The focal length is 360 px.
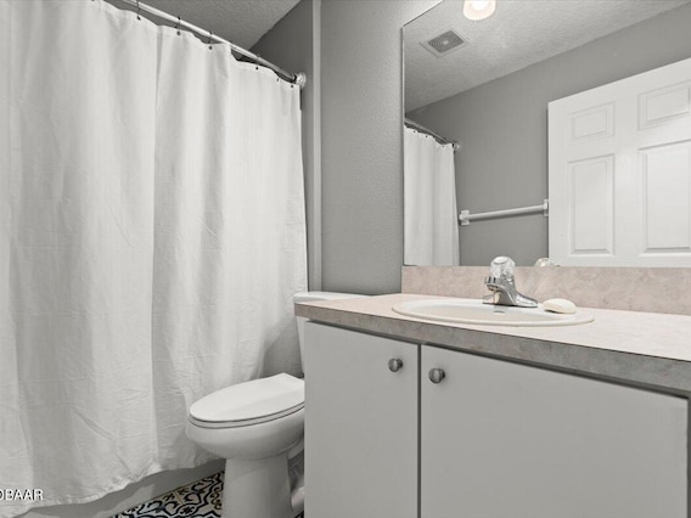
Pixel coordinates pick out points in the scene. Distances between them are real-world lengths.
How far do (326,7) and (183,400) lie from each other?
199cm

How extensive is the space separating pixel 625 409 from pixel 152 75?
68.0 inches

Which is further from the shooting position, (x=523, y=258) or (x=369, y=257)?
(x=369, y=257)

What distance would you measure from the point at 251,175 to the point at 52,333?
0.98m

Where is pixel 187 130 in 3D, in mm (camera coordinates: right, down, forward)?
(-656, -533, 1481)

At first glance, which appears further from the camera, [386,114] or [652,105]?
[386,114]

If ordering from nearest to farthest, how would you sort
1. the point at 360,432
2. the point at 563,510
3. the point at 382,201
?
the point at 563,510
the point at 360,432
the point at 382,201

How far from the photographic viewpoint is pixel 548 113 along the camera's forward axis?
114 centimetres

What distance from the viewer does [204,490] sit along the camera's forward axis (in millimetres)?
1528

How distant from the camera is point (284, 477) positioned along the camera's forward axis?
1.33m

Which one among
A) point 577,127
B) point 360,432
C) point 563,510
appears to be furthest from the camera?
point 577,127

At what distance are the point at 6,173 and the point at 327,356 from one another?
118 centimetres

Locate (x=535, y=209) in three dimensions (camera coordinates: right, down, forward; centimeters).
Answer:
(60, -16, 117)

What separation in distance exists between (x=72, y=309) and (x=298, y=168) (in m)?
1.14

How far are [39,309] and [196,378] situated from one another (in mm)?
613

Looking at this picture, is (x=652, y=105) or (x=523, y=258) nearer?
(x=652, y=105)

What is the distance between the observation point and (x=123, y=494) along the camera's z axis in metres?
1.40

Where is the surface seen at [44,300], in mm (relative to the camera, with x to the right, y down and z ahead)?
(-1015, 141, 1183)

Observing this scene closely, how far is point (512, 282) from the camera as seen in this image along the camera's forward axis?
41.2 inches

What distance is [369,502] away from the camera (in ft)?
2.85

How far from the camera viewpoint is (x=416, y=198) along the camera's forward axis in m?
1.48

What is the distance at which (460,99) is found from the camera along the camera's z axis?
53.0 inches

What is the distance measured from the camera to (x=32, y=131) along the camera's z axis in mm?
1168
